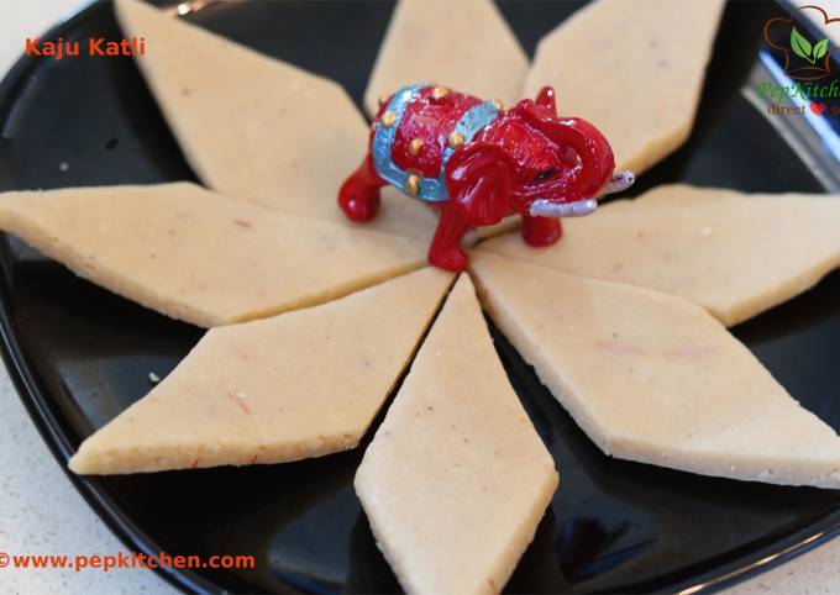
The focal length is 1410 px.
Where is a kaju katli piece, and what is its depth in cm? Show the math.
Location: (273, 385)
Endpoints: (73, 470), (451, 282)
Span in pixels = √((451 - 73)² + (470 - 282)²) = 422 px
Physical span ≈ 6.0 cm
Distance from the camera = focal length · physical span / span in pixels = 1410 · 6.0 / 422 = 20.0 cm
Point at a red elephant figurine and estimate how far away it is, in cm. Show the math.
Location: (482, 166)
Endpoints: (366, 158), (633, 175)
Span in pixels = √((633 - 366)² + (175 - 158)²) = 268 px
Physical span ≈ 3.9 cm
Distance from the camera = focal length · physical span / span in pixels = 1410 · 3.9 / 268 = 20.5 cm
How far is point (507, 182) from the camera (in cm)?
20.5
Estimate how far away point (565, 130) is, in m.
0.199
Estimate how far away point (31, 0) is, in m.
0.296
